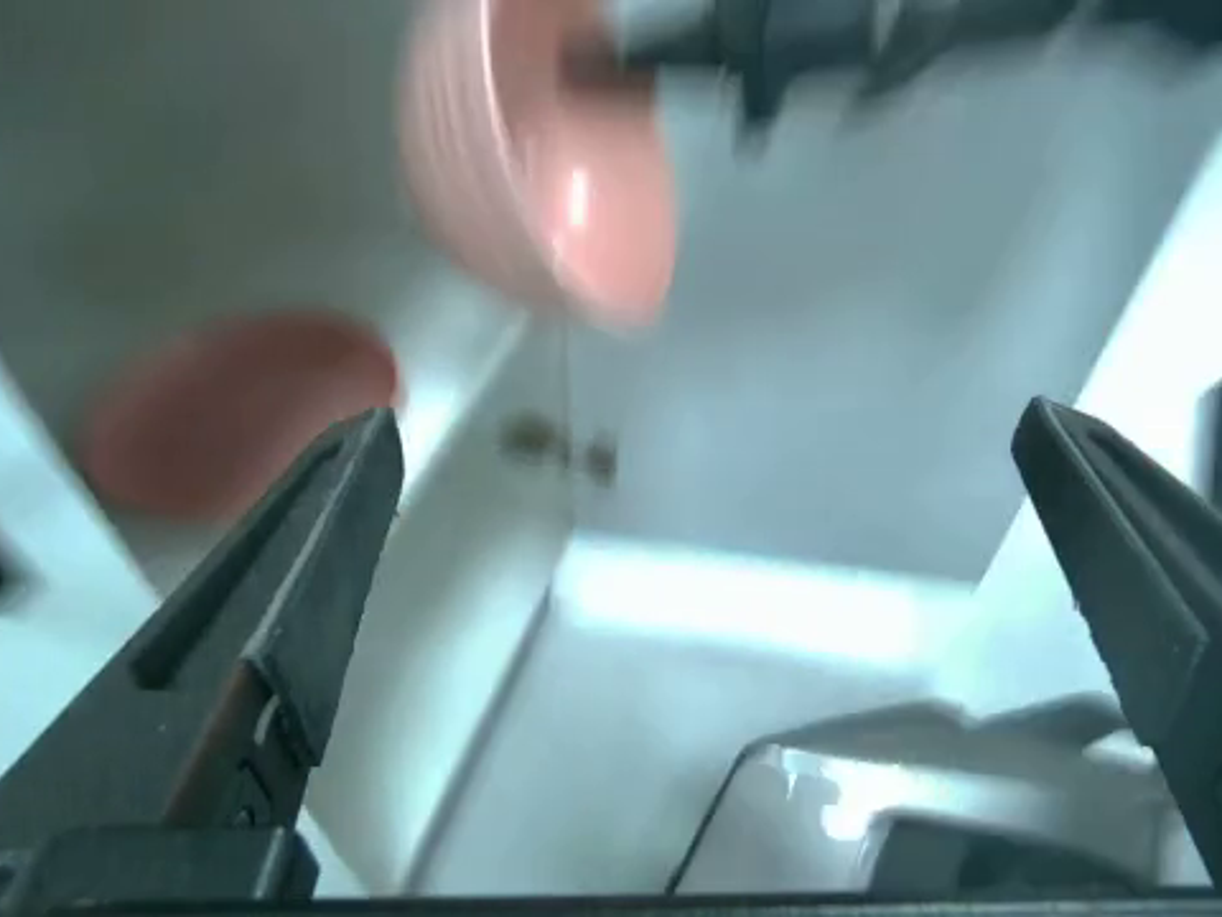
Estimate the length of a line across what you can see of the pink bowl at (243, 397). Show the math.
Real size: about 16.1 cm
Edge pixels: (108, 498), (345, 322)
Size in pixels = sqrt((345 - 108)^2 + (498 - 322)^2) = 295 px
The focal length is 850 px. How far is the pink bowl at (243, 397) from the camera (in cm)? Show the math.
Distance from the camera = focal length * real size / size in pixels = 850 * 16.1 / 295 = 46.4 cm
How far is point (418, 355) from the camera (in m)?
0.540
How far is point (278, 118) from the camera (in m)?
0.605
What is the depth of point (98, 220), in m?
0.631
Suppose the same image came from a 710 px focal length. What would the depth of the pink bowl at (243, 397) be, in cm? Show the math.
Distance from the camera = focal length * real size / size in pixels = 710 * 16.1 / 295 = 38.7 cm
